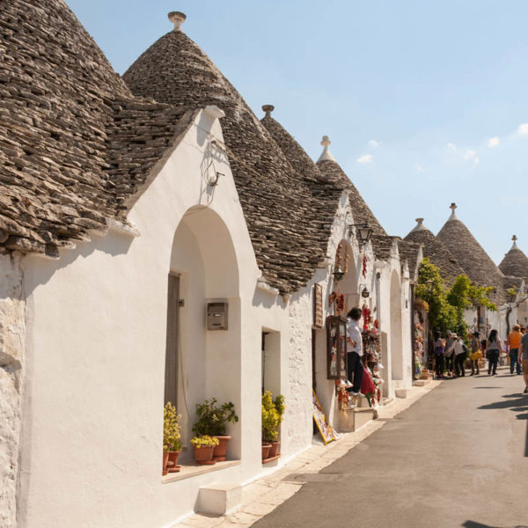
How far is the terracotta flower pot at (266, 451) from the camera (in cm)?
898.4
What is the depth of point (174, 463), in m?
6.898
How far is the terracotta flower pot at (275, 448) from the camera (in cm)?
925.8
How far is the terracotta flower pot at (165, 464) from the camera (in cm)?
669.5
